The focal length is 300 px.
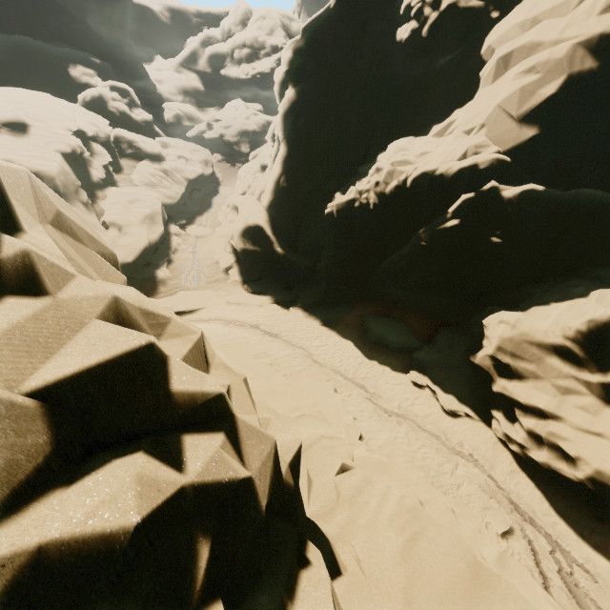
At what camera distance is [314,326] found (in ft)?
71.6

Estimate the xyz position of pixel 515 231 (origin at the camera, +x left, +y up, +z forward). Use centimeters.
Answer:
(-893, 314, 1296)

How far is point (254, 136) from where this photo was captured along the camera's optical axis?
5369cm

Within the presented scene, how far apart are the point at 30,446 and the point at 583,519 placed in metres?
15.7

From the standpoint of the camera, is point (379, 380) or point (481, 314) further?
point (379, 380)

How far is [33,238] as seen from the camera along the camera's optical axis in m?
1.86

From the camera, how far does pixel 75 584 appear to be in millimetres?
1048

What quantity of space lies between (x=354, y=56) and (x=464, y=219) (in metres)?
14.7

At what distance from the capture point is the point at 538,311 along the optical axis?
39.3 feet

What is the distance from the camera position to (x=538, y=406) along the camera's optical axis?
10844 mm

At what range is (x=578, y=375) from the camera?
1032cm

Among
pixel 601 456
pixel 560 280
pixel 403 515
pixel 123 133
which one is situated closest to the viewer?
pixel 403 515

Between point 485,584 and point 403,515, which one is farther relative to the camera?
point 403,515

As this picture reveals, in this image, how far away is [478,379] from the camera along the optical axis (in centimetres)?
1441

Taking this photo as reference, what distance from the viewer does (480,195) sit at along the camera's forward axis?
43.9ft

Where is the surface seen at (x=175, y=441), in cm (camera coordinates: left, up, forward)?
(72, -77, 171)

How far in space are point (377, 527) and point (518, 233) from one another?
1358 cm

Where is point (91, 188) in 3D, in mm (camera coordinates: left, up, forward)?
(19129, 10438, 27266)

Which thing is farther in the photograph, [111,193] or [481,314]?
[111,193]

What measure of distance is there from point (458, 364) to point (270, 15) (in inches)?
3521

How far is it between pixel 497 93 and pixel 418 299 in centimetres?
1079

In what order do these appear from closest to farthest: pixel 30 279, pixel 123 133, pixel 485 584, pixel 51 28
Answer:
1. pixel 30 279
2. pixel 485 584
3. pixel 123 133
4. pixel 51 28

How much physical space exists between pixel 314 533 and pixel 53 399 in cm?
271
